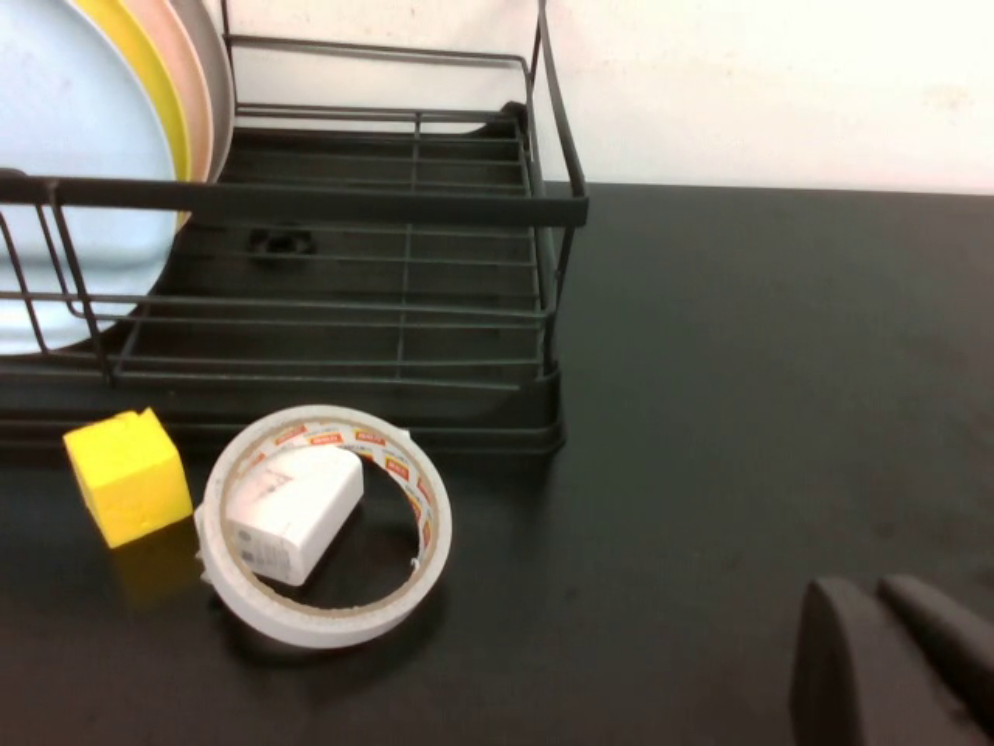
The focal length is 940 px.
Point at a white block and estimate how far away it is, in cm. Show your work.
Position in the image: (291, 515)
Endpoints: (246, 474), (336, 535)
Span in pixels = √((336 - 246)² + (535 - 474)²) = 109 px
Physical span ≈ 4.3 cm
Distance = focal length × physical span / span in pixels = 940 × 4.3 / 109 = 37.1 cm
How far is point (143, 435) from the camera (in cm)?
38.7
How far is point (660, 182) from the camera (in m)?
0.689
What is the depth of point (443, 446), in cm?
44.2
